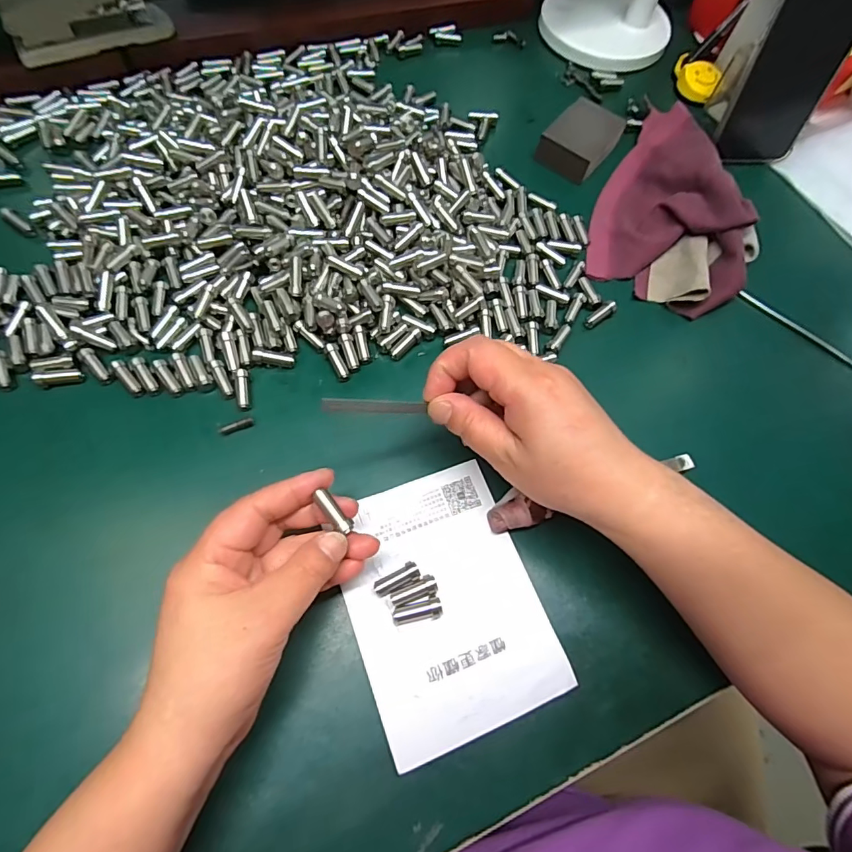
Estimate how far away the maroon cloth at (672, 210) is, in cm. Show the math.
Opposite edges: (681, 102), (604, 281)
Actual span ≈ 16.2 cm
Span in pixels = sqrt((681 - 604)^2 + (281 - 102)^2) = 195 px
Focal length ≈ 480 px
Distance from the camera = focal length * actual span / span in pixels = 480 * 16.2 / 195 = 39.9 cm
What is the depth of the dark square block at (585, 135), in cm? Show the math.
Opposite edges: (601, 106), (556, 173)
Actual span ≈ 7.3 cm
Span in pixels = sqrt((601 - 556)^2 + (173 - 106)^2) = 81 px
Distance from the camera = focal length * actual span / span in pixels = 480 * 7.3 / 81 = 43.3 cm
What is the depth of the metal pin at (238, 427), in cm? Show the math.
Opposite edges: (219, 432), (254, 420)
Actual span ≈ 2.4 cm
Span in pixels = sqrt((254 - 219)^2 + (432 - 420)^2) = 37 px
Distance from the camera = focal length * actual span / span in pixels = 480 * 2.4 / 37 = 31.1 cm
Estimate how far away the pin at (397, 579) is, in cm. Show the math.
Opposite edges: (374, 592), (417, 566)
Actual span ≈ 2.9 cm
Span in pixels = sqrt((417 - 374)^2 + (592 - 566)^2) = 50 px
Distance from the camera = focal length * actual span / span in pixels = 480 * 2.9 / 50 = 27.8 cm
